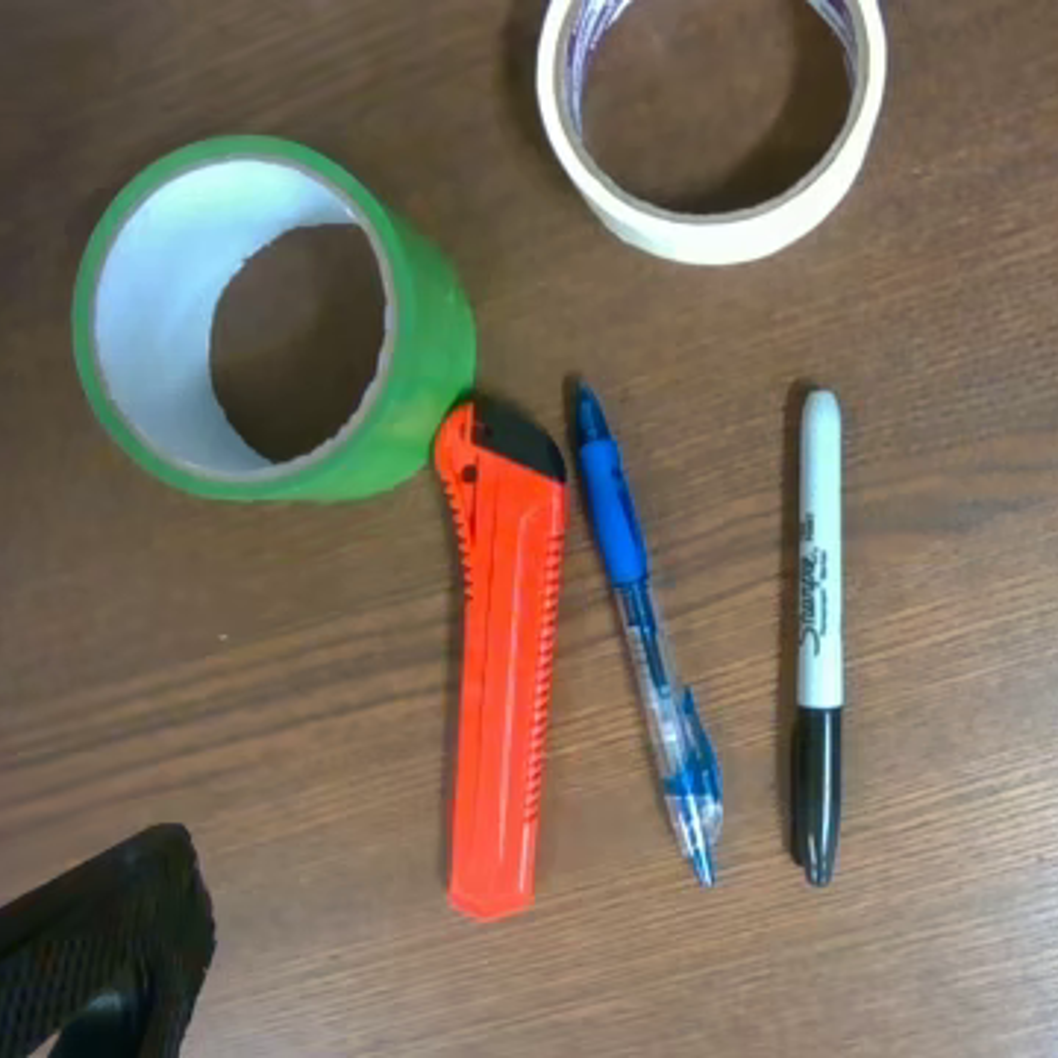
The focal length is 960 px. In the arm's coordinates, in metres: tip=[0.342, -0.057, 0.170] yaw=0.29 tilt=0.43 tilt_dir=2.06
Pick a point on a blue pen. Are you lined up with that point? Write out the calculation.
Blue pen: at (680, 739)
Where the gripper would land: (728, 642)
Gap right in the image ≈ -0.013 m
Gap up in the image ≈ -0.026 m
Image right, in the arm's axes = (cos(yaw), sin(yaw)) = (cos(0.29), sin(0.29)) = (0.958, 0.286)
Image up, in the arm's axes = (-sin(yaw), cos(yaw)) = (-0.286, 0.958)
Move = gap right * image right + gap up * image up = -0.013 * (0.958, 0.286) + (-0.026) * (-0.286, 0.958) = (-0.005, -0.029) m
Target = tip + move = (0.342, -0.057) + (-0.005, -0.029) = (0.337, -0.086) m
Distance to move = sqrt((-0.005)^2 + (-0.029)^2) = 0.029 m
Lined up (within 0.02 m)? 0.029 >= 0.02, so no
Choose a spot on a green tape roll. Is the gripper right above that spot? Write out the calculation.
Green tape roll: at (242, 189)
Where the gripper would land: (728, 642)
Gap right in the image ≈ -0.128 m
Gap up in the image ≈ 0.122 m
Image right, in the arm's axes = (cos(yaw), sin(yaw)) = (cos(0.29), sin(0.29)) = (0.958, 0.286)
Image up, in the arm's axes = (-sin(yaw), cos(yaw)) = (-0.286, 0.958)
Move = gap right * image right + gap up * image up = -0.128 * (0.958, 0.286) + 0.122 * (-0.286, 0.958) = (-0.158, 0.080) m
Target = tip + move = (0.342, -0.057) + (-0.158, 0.080) = (0.184, 0.023) m
Distance to move = sqrt((-0.158)^2 + 0.080^2) = 0.177 m
Lined up (within 0.02 m)? 0.177 >= 0.02, so no
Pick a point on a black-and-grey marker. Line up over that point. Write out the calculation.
Black-and-grey marker: at (824, 633)
Where the gripper would land: (728, 642)
Gap right in the image ≈ 0.026 m
Gap up in the image ≈ 0.005 m
Image right, in the arm's axes = (cos(yaw), sin(yaw)) = (cos(0.29), sin(0.29)) = (0.958, 0.286)
Image up, in the arm's axes = (-sin(yaw), cos(yaw)) = (-0.286, 0.958)
Move = gap right * image right + gap up * image up = 0.026 * (0.958, 0.286) + 0.005 * (-0.286, 0.958) = (0.023, 0.012) m
Target = tip + move = (0.342, -0.057) + (0.023, 0.012) = (0.365, -0.045) m
Distance to move = sqrt(0.023^2 + 0.012^2) = 0.026 m
Lined up already (within 0.02 m)? 0.026 >= 0.02, so no
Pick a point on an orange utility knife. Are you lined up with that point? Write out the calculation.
Orange utility knife: at (495, 454)
Where the gripper would land: (728, 642)
Gap right in the image ≈ -0.064 m
Gap up in the image ≈ 0.054 m
Image right, in the arm's axes = (cos(yaw), sin(yaw)) = (cos(0.29), sin(0.29)) = (0.958, 0.286)
Image up, in the arm's axes = (-sin(yaw), cos(yaw)) = (-0.286, 0.958)
Move = gap right * image right + gap up * image up = -0.064 * (0.958, 0.286) + 0.054 * (-0.286, 0.958) = (-0.077, 0.033) m
Target = tip + move = (0.342, -0.057) + (-0.077, 0.033) = (0.265, -0.024) m
Distance to move = sqrt((-0.077)^2 + 0.033^2) = 0.084 m
Lined up (within 0.02 m)? 0.084 >= 0.02, so no
